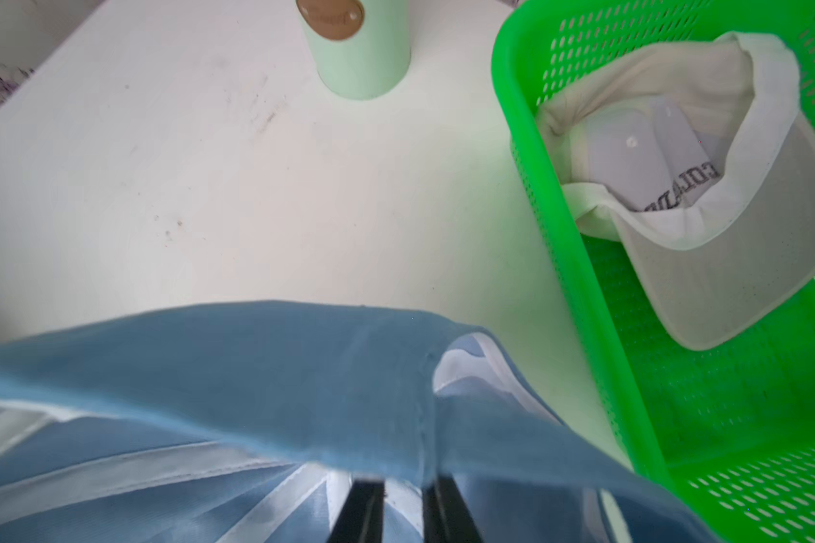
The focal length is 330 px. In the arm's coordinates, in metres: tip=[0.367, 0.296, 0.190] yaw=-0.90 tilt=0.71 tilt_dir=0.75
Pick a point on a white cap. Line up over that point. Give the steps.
White cap: at (733, 240)
Where the gripper would land: (399, 474)
Offset right in the picture ≈ 0.255 m
Offset up in the picture ≈ 0.125 m
Picture right, in the arm's axes = (cos(yaw), sin(yaw)) = (cos(-0.90), sin(-0.90)) = (0.622, -0.783)
Picture up, in the arm's axes = (-sin(yaw), cos(yaw)) = (0.783, 0.622)
Move = offset right × picture right + offset up × picture up = 0.255 × (0.622, -0.783) + 0.125 × (0.783, 0.622) = (0.256, -0.122) m
Target = tip + move = (0.367, 0.296) + (0.256, -0.122) = (0.623, 0.174) m
Distance to move = √(0.256² + (-0.122)²) = 0.284 m
Lined up before the move (within 0.02 m)? 0.284 ≥ 0.02, so no
